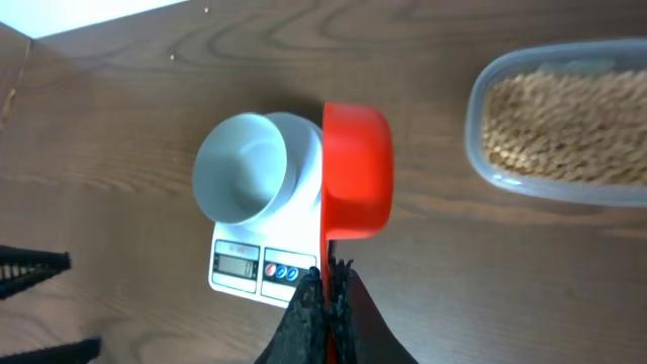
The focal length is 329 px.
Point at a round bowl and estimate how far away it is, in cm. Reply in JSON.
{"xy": [238, 166], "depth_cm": 39.4}
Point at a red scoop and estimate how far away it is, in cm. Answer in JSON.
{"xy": [356, 166], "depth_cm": 9.9}
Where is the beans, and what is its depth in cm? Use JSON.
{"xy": [566, 121], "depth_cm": 25.6}
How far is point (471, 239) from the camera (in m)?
0.313
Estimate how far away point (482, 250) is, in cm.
30.7
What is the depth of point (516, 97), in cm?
27.4
